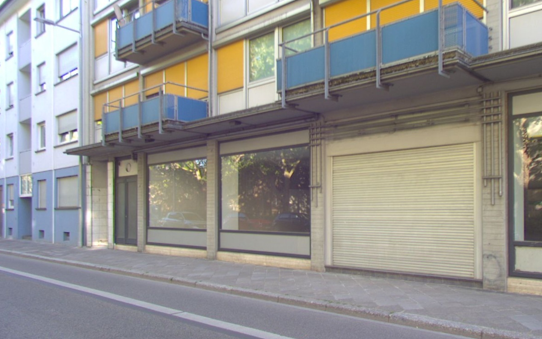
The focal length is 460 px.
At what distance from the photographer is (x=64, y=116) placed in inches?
847

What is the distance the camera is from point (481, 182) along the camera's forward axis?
26.0 feet

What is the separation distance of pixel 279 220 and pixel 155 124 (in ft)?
29.9

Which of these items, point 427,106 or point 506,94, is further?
point 427,106

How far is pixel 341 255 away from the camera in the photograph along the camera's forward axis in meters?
10.0

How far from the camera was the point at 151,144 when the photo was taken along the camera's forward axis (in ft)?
50.9

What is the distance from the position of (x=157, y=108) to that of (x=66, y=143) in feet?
33.6

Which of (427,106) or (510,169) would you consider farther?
(427,106)

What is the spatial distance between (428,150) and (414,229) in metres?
1.52

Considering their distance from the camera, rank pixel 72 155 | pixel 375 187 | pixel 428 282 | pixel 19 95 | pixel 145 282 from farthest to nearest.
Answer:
pixel 19 95 > pixel 72 155 > pixel 145 282 > pixel 375 187 > pixel 428 282

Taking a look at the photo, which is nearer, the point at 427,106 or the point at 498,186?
the point at 498,186

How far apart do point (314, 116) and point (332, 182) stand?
1.58 m

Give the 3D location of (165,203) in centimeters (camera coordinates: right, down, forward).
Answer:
(-376, 121, 1666)

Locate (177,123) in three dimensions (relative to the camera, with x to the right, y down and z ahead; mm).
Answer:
(-2524, -1196, 12841)

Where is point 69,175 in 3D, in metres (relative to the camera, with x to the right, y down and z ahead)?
(-8.74, 0.27, 20.60)

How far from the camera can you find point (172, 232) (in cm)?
1486

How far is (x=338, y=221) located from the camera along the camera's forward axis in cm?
1014

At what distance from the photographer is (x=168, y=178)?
16.8 m

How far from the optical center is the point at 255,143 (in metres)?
12.2

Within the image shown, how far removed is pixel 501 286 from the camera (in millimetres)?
7429

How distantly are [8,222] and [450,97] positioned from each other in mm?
26006

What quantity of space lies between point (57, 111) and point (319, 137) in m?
15.8

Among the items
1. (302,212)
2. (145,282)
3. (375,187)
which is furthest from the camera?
(302,212)
